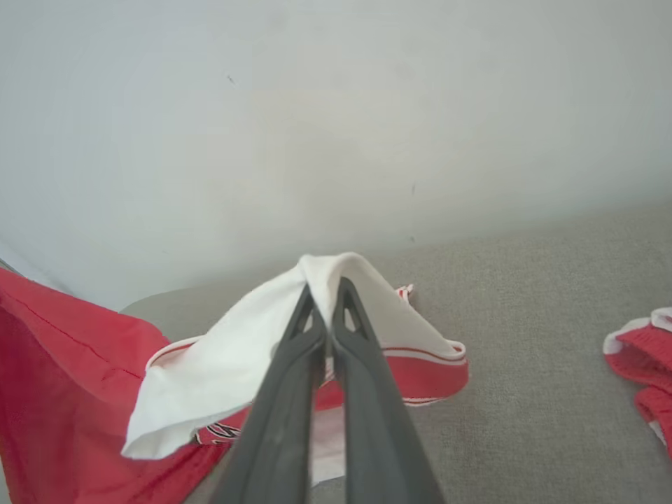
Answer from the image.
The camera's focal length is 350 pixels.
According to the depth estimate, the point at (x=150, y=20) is 0.439 m from the camera.
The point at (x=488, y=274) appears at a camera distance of 0.339 m.
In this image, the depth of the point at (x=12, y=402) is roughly 0.274 m.
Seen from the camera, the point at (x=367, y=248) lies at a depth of 0.613 m.
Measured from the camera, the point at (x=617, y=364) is 0.221 m away.
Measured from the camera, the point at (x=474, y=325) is 0.299 m away.
